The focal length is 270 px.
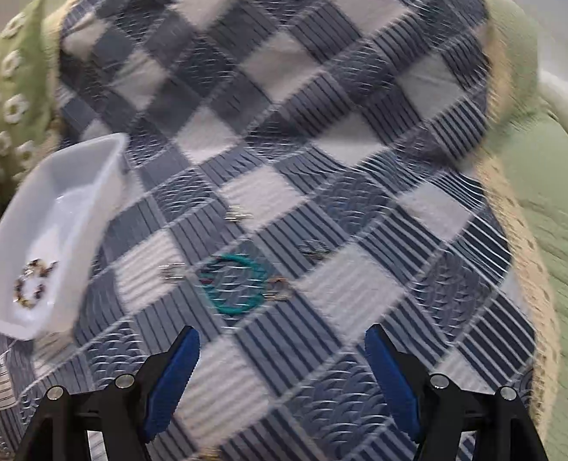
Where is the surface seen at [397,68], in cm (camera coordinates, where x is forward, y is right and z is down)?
(27.7, 14.6, -21.3)

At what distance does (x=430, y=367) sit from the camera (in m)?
0.185

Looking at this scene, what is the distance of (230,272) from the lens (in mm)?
249

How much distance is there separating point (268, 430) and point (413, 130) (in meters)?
0.390

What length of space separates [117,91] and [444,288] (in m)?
0.504

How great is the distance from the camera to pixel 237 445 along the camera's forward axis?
0.155m

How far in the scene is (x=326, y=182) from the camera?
316mm

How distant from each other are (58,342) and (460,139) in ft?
1.831

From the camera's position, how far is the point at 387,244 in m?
0.262

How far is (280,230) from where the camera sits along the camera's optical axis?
27.8cm

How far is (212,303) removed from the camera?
0.752 ft

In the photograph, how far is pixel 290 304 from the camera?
22.9 centimetres

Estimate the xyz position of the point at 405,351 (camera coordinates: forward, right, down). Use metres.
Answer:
(0.197, 0.106, 0.102)

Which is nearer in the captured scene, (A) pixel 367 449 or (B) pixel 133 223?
(A) pixel 367 449

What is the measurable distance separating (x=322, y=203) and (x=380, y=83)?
18.1cm

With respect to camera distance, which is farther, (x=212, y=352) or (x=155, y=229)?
(x=155, y=229)

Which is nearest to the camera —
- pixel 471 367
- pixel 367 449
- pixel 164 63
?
pixel 367 449
